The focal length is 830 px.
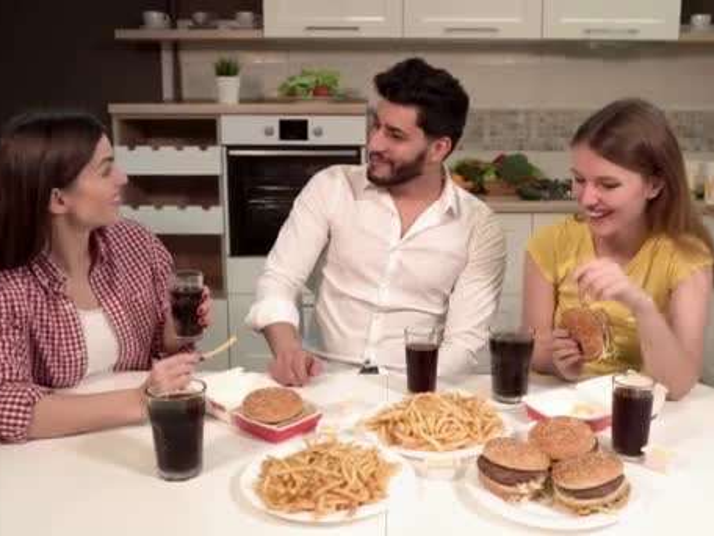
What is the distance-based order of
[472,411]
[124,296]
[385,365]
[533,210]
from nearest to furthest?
[472,411] < [124,296] < [385,365] < [533,210]

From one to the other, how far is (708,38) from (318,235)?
7.90ft

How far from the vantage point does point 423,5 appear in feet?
11.5

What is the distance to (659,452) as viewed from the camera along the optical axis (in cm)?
126

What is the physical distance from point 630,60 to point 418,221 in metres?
2.32

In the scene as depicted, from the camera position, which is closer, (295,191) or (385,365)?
(385,365)

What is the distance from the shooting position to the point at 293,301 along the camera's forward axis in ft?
6.70

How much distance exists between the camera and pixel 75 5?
12.6 feet

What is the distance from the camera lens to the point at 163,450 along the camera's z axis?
1.18 m

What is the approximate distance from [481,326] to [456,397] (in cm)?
66

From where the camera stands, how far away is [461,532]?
1057mm

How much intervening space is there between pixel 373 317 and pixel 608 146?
77 cm

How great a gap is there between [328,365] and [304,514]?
989mm

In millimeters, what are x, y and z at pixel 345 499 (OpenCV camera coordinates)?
(-15, 306, 1094)

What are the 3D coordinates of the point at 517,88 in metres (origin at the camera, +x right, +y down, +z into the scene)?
(0.78, -0.87, 3.99)

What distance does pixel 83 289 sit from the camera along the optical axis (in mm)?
1668

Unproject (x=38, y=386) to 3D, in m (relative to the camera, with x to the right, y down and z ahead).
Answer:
(-0.54, 0.20, 1.42)

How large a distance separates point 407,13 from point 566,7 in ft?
2.21

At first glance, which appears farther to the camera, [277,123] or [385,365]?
[277,123]

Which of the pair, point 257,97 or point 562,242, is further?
point 257,97

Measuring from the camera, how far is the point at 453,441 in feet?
4.15

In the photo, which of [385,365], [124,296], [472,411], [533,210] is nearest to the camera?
[472,411]

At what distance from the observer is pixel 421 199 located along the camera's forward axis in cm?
216
